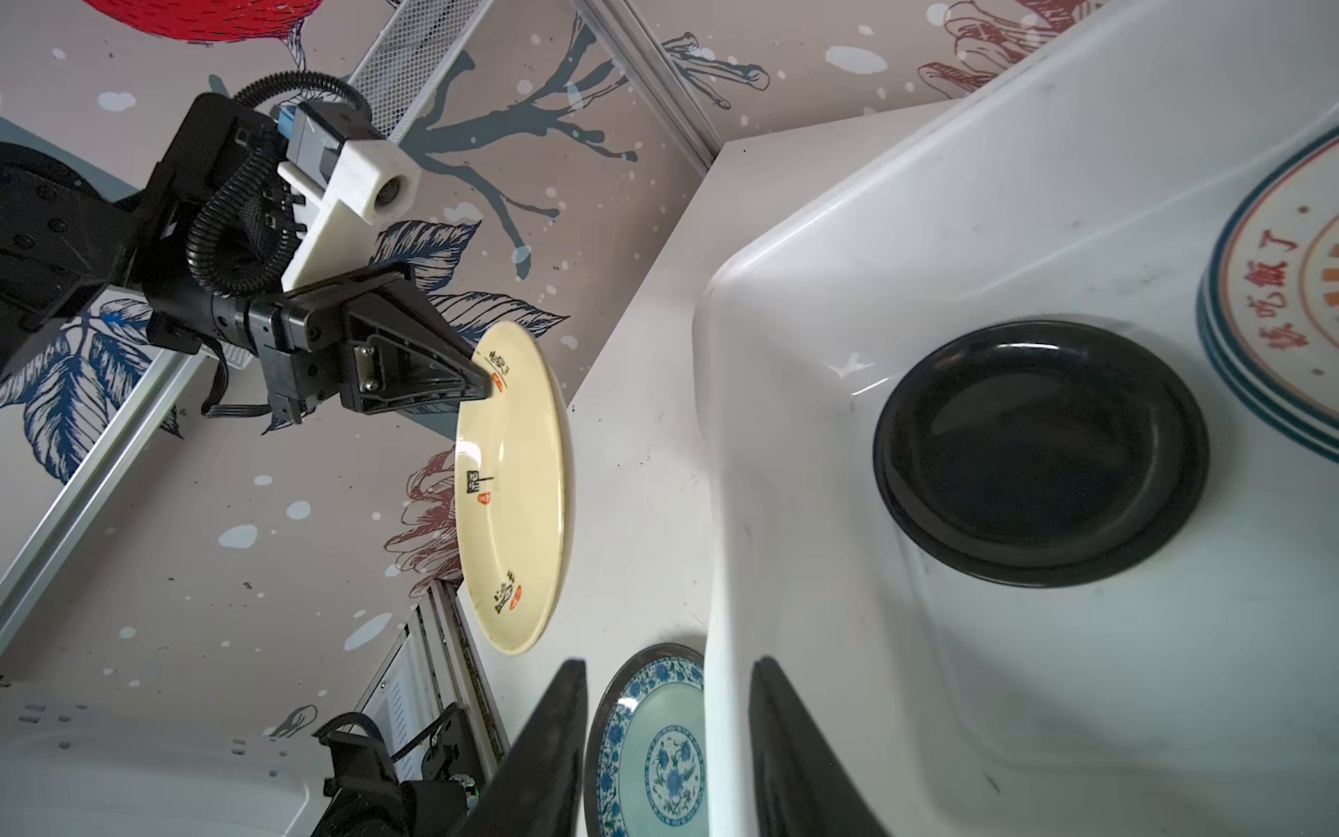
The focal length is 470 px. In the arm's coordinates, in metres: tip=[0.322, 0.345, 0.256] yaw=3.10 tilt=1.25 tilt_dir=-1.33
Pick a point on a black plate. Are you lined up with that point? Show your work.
Black plate: pixel (1043, 440)
Where the gripper would land if lowered straight down: (961, 758)
Gap right in the picture ≈ 0.096 m
Gap up in the picture ≈ 0.132 m
Picture right, in the arm's axes = (cos(yaw), sin(yaw)) = (cos(3.10), sin(3.10)) = (-0.999, 0.042)
Picture up, in the arm's axes = (-sin(yaw), cos(yaw)) = (-0.042, -0.999)
Move = gap right · picture right + gap up · picture up = 0.096 · (-0.999, 0.042) + 0.132 · (-0.042, -0.999) = (-0.101, -0.128) m
Goal = tip + move = (0.322, 0.345) + (-0.101, -0.128) = (0.221, 0.217) m
Distance to move = √((-0.101)² + (-0.128)²) = 0.163 m
Lined up (within 0.02 m)? 0.163 ≥ 0.02, so no
